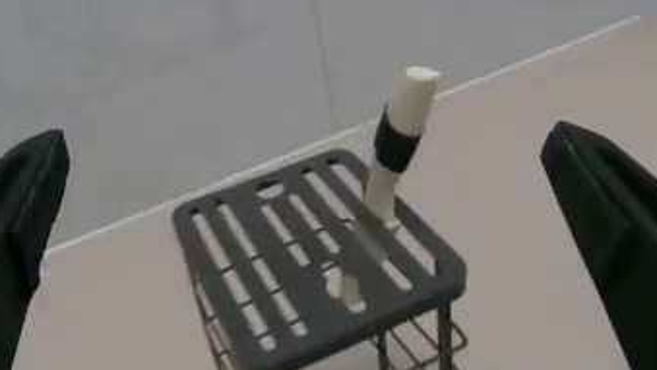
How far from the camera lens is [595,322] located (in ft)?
1.843

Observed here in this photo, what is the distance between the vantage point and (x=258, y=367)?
0.273 m

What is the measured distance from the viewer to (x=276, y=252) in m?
0.325

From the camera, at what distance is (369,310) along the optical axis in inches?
11.49
